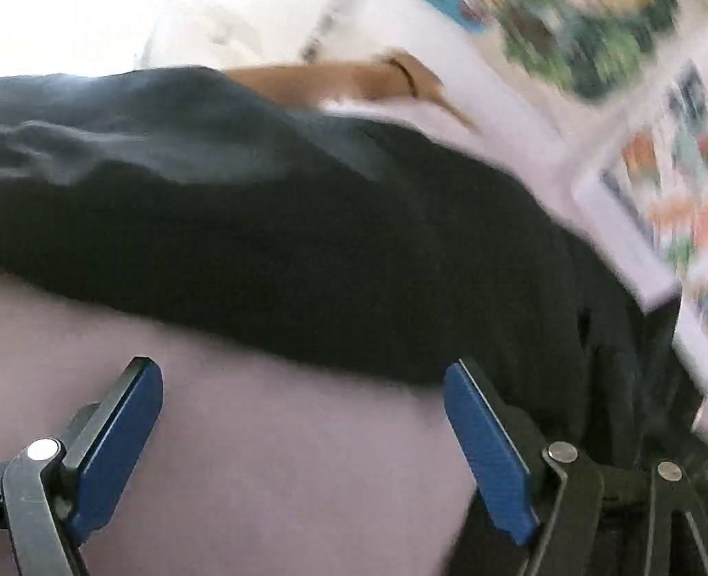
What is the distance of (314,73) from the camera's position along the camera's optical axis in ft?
1.399

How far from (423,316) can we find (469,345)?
4.1 cm

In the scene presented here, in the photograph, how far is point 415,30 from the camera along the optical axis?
629 millimetres

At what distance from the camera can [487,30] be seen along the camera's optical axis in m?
0.574

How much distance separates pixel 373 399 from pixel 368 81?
1.507 ft

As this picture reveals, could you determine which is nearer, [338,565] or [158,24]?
[338,565]

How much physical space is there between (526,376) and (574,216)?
0.390 metres

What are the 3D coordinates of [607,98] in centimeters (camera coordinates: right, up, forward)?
(41.4, 28.5, 54.0)

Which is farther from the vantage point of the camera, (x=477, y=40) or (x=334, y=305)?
(x=477, y=40)

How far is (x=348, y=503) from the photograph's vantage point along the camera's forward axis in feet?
0.461

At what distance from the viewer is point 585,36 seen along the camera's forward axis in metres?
0.506

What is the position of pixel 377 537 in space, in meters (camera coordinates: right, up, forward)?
(0.011, -0.094, 0.140)

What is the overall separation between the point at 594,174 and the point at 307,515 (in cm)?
69.0

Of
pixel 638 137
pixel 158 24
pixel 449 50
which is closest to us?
pixel 638 137

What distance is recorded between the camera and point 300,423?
14.6cm

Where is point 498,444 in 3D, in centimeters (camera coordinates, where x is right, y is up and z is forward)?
(3.3, -3.5, 8.7)

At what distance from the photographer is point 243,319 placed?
0.491 feet

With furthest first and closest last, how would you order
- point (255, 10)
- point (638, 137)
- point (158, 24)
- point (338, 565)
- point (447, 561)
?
point (158, 24) → point (255, 10) → point (638, 137) → point (447, 561) → point (338, 565)

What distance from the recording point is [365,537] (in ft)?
0.450

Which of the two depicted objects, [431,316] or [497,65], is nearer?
[431,316]

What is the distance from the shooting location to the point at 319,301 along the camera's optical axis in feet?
0.528

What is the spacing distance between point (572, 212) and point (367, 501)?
53.8cm

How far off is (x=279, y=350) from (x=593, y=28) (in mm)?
673
